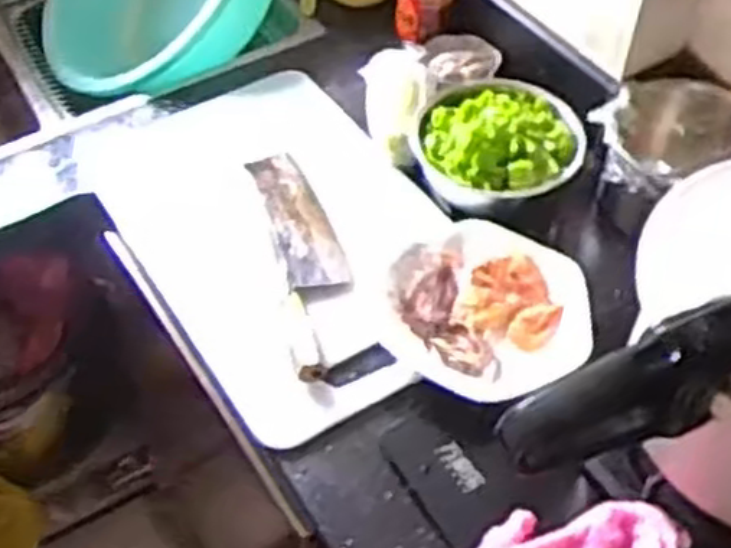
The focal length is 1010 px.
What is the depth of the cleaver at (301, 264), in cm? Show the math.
Opposite edges: (269, 156), (323, 380)
Real size ≈ 23.2 cm
Size in the image = sqrt((323 - 269)^2 + (380 - 156)^2) = 230 px
Distance from the camera = focal length * real size / size in the image = 1010 * 23.2 / 230 = 101.9 cm
